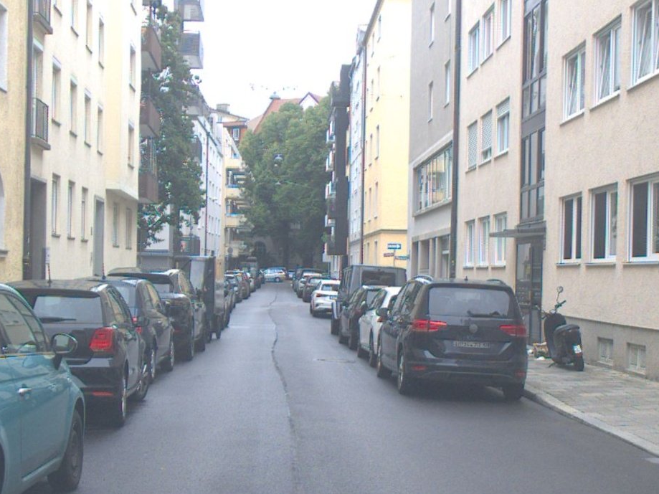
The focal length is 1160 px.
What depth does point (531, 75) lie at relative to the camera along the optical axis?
88.9 ft

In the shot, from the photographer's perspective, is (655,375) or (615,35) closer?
(655,375)

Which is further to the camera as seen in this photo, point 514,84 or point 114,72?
point 114,72

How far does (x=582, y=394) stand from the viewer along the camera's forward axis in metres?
16.2

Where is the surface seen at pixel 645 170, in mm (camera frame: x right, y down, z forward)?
(5014, -1159, 18620)

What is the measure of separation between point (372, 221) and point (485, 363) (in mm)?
55130

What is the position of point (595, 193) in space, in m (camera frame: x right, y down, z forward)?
(4.94, -0.93, 21.74)

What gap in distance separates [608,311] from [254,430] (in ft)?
34.6

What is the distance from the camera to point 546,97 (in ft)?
82.9

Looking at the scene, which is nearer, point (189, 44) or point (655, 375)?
point (655, 375)

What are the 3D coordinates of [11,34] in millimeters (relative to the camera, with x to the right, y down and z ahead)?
(-6795, -4333, 24631)

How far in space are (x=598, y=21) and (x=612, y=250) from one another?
4095mm

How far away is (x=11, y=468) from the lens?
6349mm

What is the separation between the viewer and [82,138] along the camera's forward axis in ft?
113

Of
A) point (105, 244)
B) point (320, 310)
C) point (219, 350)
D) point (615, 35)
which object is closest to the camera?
point (615, 35)

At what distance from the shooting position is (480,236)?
3336 cm

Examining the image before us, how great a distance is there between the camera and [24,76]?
26077 mm

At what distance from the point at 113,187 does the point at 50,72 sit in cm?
1074

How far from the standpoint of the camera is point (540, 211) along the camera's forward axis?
1101 inches

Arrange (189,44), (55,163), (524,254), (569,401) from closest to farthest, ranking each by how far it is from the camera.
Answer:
(569,401) < (524,254) < (55,163) < (189,44)

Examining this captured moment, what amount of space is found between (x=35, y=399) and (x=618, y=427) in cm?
799

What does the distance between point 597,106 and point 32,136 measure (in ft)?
42.1

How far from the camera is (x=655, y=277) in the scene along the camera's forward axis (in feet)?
59.3
